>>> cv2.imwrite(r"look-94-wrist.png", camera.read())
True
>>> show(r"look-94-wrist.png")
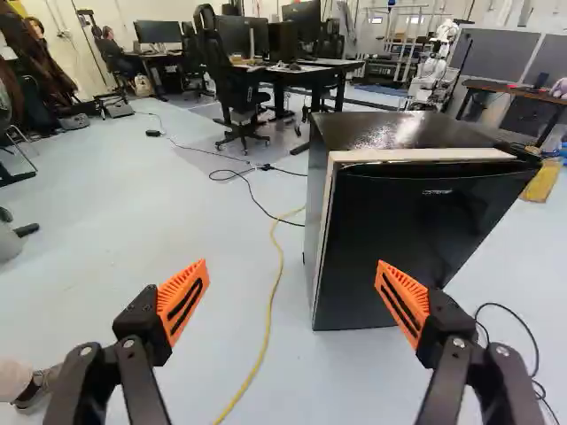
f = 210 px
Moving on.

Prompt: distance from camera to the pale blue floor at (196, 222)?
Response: Roughly 1.51 m

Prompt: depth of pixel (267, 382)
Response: Roughly 0.80 m

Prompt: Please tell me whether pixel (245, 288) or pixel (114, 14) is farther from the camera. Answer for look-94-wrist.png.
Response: Pixel (114, 14)

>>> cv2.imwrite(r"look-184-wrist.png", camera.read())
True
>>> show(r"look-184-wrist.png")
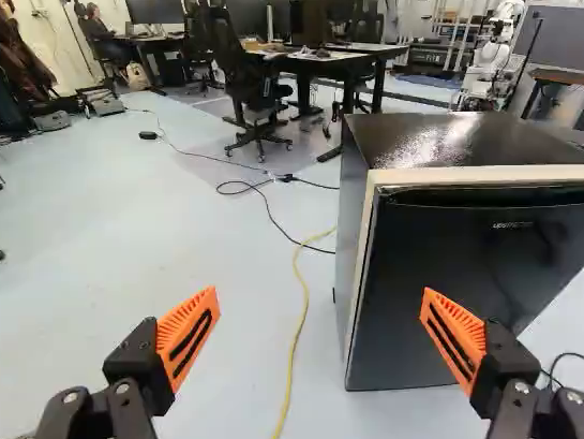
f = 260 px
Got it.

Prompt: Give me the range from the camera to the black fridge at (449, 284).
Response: Roughly 0.49 m

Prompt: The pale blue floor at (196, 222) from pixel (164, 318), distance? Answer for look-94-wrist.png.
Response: Roughly 1.52 m

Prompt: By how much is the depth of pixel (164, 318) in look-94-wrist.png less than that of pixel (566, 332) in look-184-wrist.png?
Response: 0.80 m

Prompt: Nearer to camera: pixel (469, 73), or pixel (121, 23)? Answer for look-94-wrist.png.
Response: Pixel (469, 73)

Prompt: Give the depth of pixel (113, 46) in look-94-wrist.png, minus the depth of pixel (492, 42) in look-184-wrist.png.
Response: 2.11 m

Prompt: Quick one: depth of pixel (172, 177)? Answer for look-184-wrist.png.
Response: Roughly 2.28 m

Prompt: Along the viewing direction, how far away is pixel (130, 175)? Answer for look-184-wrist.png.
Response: Roughly 2.37 m

